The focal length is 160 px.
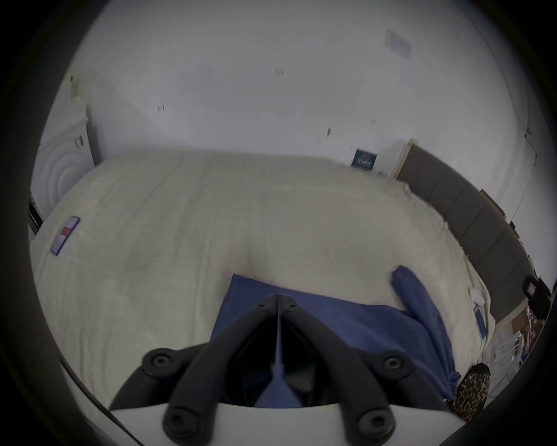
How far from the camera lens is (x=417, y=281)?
31.4 cm

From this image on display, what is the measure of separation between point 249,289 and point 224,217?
0.204 metres

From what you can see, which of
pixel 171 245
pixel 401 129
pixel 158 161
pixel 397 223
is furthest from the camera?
pixel 401 129

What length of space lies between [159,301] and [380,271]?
48.5 centimetres

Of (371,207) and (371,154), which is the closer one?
(371,207)

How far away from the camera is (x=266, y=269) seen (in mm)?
316

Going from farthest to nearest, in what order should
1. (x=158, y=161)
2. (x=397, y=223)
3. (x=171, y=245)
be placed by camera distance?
(x=158, y=161)
(x=397, y=223)
(x=171, y=245)

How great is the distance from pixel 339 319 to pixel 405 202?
0.713m

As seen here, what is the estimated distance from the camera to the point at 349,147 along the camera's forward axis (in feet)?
2.982

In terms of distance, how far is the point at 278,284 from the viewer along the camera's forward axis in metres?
0.296

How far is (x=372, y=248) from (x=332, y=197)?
0.776 ft

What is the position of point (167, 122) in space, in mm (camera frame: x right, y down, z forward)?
(-637, -577, 676)

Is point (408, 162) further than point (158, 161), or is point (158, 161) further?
point (408, 162)

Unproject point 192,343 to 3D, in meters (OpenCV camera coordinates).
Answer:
(-0.135, 0.187, 0.188)

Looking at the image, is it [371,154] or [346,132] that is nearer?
[346,132]

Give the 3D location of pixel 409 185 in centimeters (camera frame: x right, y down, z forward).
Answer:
(84.0, -24.4, 82.6)

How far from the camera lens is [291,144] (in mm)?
875

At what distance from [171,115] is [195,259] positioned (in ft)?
2.885

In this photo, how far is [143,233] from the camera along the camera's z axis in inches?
12.17

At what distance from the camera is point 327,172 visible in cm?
74.7

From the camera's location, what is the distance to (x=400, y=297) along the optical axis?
0.300 metres

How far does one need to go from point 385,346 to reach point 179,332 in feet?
1.186

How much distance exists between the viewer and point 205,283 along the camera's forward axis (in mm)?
268
